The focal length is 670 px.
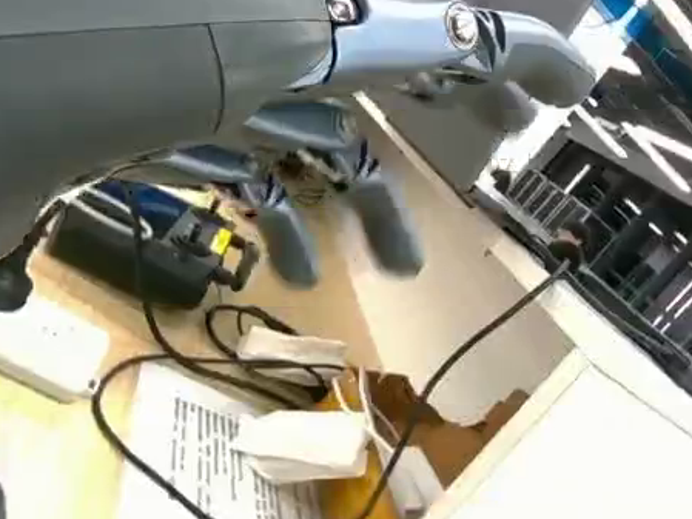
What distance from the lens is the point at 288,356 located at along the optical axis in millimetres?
585

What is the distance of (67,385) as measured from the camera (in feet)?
1.380

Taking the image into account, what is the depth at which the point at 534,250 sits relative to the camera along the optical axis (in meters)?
0.400

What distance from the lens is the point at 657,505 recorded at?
353 millimetres

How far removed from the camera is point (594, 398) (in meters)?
0.318

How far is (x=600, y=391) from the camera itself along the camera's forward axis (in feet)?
1.040

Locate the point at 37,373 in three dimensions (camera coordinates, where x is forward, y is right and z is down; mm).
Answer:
(416, -181, 68)

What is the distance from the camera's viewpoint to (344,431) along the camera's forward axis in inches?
18.78

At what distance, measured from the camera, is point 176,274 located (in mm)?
563

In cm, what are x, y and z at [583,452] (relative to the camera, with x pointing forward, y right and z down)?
(33.0, 12.1, 9.8)

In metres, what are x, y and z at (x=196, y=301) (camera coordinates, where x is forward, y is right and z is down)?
(0.584, -0.125, 0.035)

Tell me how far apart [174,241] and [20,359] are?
17.5cm

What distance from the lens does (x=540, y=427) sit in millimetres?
321
